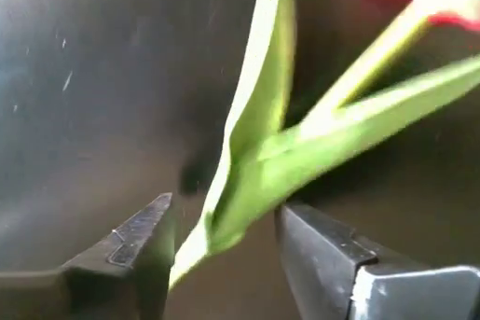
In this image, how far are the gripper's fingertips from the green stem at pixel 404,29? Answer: 7.3 cm
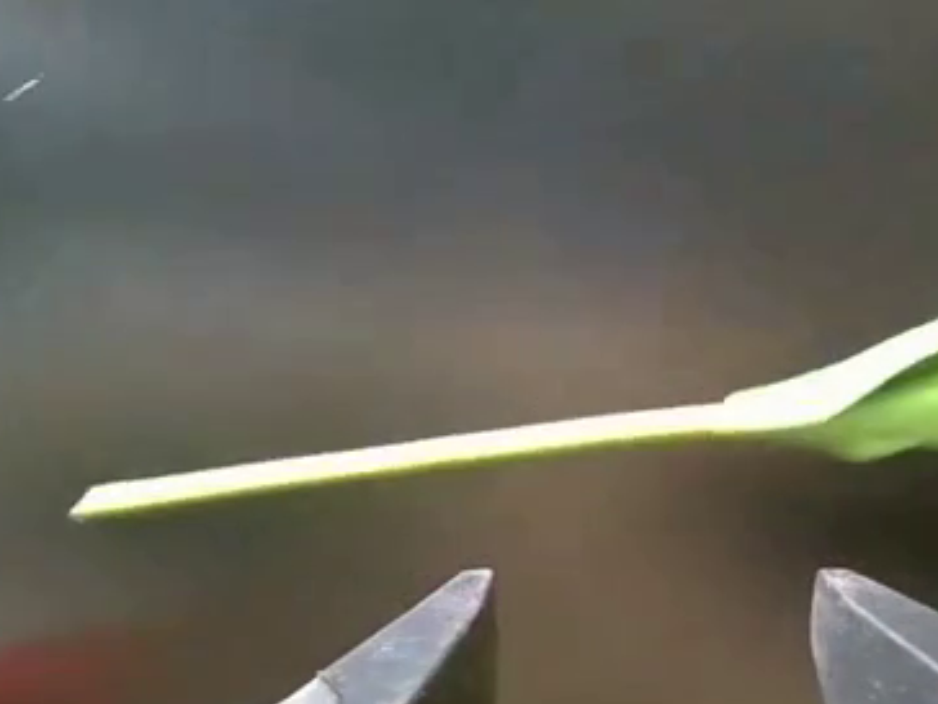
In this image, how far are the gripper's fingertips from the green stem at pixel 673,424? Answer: 6.1 cm
